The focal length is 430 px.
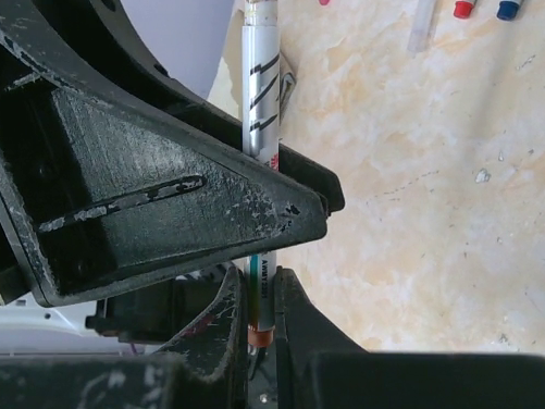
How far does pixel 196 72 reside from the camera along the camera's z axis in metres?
0.72

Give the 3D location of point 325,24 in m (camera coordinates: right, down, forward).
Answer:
(0.052, -0.174, 0.418)

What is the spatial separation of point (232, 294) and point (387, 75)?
10.36 inches

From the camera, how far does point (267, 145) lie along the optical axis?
119 mm

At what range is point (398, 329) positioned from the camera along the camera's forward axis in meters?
0.28

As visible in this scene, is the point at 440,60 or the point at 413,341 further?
the point at 440,60

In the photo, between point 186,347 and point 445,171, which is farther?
point 445,171

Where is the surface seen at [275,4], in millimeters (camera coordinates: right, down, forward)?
(1, -50, 110)

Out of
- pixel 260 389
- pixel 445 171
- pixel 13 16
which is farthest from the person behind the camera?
pixel 260 389

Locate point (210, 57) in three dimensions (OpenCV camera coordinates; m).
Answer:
(-0.103, -0.244, 0.720)

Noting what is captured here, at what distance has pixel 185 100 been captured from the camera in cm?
14.5

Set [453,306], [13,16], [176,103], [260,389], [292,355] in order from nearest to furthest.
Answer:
[292,355] < [13,16] < [176,103] < [453,306] < [260,389]

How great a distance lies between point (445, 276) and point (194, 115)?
18.6cm

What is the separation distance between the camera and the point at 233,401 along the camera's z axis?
2.89 inches

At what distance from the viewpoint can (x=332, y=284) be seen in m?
0.35

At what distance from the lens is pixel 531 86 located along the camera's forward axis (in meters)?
0.23

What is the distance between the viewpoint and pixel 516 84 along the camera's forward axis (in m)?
0.23

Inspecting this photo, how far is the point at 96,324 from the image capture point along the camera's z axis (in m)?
0.40

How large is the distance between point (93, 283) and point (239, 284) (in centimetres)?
4.4

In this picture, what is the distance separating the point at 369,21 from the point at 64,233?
1.047 feet

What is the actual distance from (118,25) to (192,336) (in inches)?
4.61

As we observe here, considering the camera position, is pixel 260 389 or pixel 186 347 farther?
pixel 260 389

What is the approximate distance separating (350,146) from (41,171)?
0.886ft
